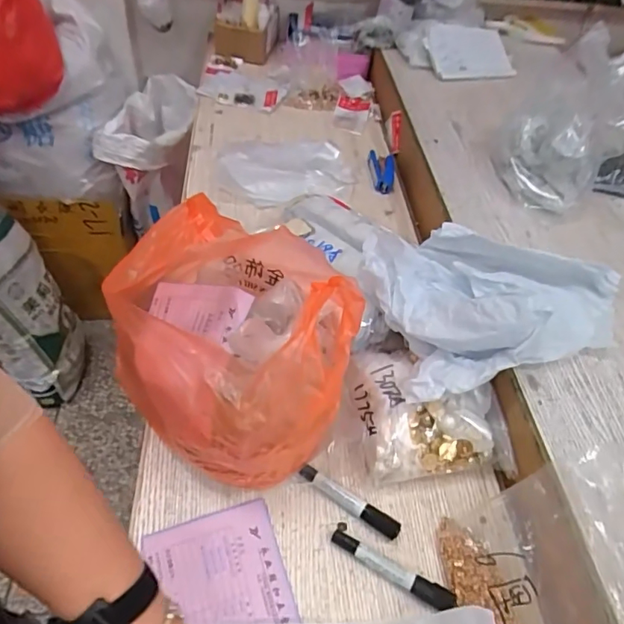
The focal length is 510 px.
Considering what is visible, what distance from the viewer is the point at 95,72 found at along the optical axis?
3.931 ft

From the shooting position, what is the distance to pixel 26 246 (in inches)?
49.63

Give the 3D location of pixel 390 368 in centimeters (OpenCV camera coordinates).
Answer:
(9.8, 7.1, 63.5)

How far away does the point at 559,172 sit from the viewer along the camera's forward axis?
81.1 centimetres

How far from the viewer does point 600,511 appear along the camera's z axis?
48.4 centimetres

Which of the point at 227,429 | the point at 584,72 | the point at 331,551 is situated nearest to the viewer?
the point at 227,429

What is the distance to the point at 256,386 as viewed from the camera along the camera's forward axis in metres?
0.49

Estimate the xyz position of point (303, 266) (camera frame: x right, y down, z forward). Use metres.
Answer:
(-0.011, -0.056, 0.628)

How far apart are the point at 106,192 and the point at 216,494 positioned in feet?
3.35

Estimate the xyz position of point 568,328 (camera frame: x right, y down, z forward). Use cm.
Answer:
(32.5, 2.0, 64.3)

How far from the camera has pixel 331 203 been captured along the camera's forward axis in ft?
2.68

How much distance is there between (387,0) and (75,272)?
44.62 inches

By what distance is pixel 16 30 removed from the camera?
3.283 feet

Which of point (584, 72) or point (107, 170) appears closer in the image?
point (584, 72)

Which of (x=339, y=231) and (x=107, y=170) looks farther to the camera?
(x=107, y=170)

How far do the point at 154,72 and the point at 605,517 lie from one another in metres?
1.44

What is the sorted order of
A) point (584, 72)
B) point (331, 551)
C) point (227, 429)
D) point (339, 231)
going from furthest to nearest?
point (584, 72) > point (339, 231) > point (331, 551) > point (227, 429)

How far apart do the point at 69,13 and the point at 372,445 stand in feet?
3.87

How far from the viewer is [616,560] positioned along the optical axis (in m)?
0.46

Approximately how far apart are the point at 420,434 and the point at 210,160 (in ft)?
2.25

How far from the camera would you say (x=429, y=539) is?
56.4cm

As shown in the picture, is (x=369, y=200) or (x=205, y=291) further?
(x=369, y=200)

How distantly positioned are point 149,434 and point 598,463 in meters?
0.49
